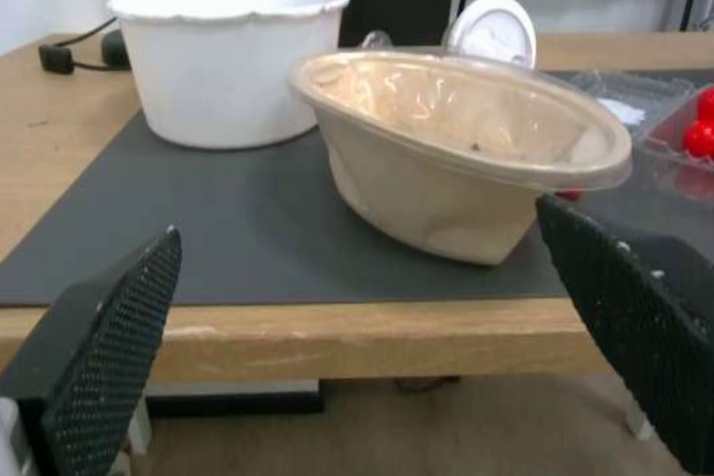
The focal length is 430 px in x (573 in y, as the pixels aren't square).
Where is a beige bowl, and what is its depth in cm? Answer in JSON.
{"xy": [444, 147], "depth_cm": 20.0}
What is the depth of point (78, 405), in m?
0.073
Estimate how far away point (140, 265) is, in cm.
9.8
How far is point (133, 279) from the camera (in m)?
0.094
